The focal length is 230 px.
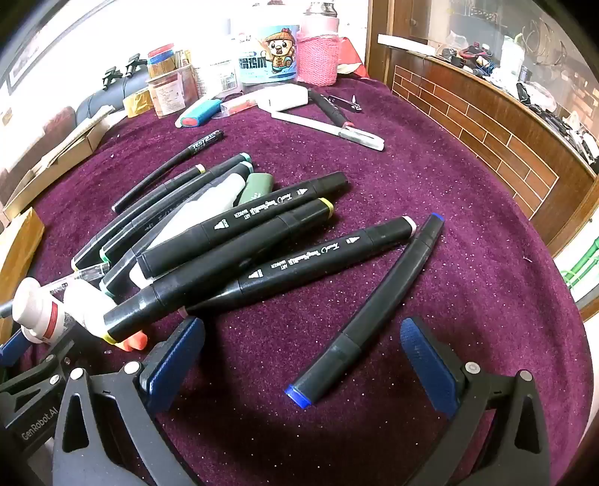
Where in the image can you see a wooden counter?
(486, 123)

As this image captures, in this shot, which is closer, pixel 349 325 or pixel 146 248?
pixel 349 325

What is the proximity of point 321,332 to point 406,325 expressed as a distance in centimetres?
4.3

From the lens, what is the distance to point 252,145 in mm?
211

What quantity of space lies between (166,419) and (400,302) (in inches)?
5.65

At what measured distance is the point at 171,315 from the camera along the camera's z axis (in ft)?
0.375

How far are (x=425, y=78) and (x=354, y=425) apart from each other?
1134mm

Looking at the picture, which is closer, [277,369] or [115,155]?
[277,369]

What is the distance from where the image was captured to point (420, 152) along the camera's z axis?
0.195m

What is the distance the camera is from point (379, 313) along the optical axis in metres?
0.102

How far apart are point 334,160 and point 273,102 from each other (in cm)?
13.8

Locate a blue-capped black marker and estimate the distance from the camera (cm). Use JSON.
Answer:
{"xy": [370, 310], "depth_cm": 10.4}

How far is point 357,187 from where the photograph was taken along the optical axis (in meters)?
0.171

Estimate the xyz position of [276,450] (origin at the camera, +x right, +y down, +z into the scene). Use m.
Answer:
(-0.011, 0.091, 0.076)

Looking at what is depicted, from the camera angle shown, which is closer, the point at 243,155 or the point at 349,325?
the point at 349,325

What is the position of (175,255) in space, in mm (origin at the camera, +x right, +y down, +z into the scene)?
(-59, 1, 97)

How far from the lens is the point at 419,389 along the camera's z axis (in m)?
0.090

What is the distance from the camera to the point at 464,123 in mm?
574

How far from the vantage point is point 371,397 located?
0.090 meters
